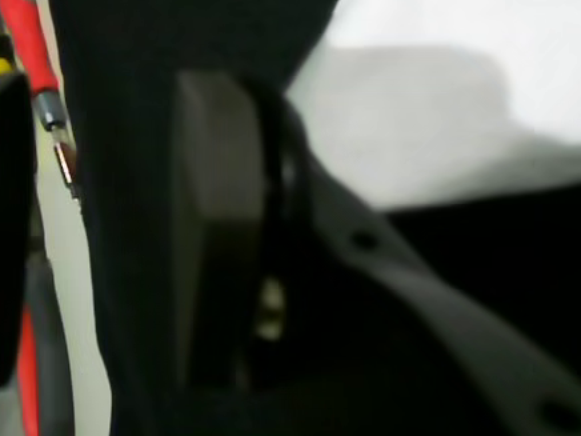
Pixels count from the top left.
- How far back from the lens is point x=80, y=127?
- 0.330 metres
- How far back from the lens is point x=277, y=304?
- 0.093 metres
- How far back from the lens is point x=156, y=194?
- 0.282 metres
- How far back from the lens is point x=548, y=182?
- 0.150 metres
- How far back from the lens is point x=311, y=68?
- 0.200 metres
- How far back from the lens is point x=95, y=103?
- 0.316 metres
